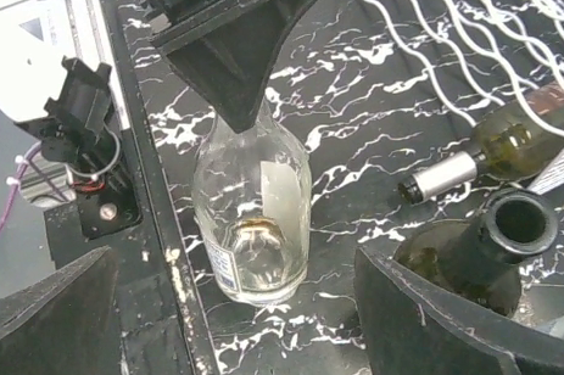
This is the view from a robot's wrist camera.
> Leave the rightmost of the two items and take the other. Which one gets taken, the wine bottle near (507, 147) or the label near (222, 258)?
the label
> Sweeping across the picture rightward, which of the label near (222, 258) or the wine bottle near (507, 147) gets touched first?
the label
